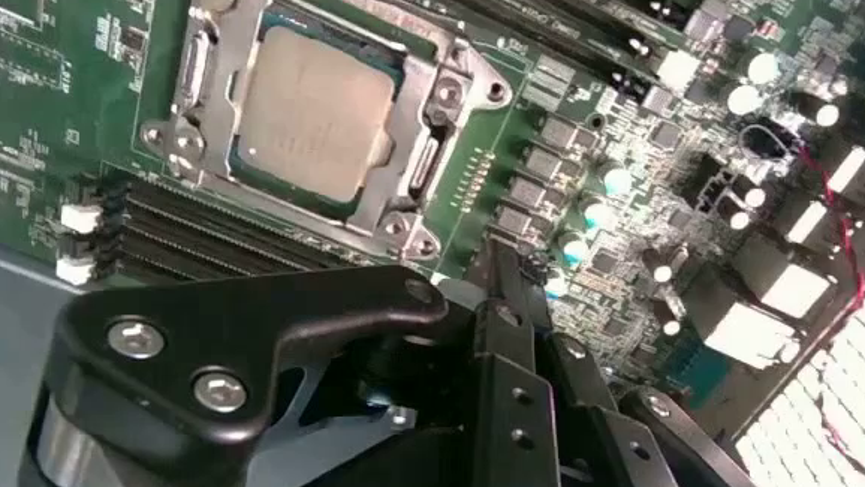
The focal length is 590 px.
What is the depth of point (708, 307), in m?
0.198
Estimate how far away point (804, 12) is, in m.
0.164
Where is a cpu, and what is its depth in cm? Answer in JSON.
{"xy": [316, 110], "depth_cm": 17.6}
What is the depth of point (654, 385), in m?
0.230
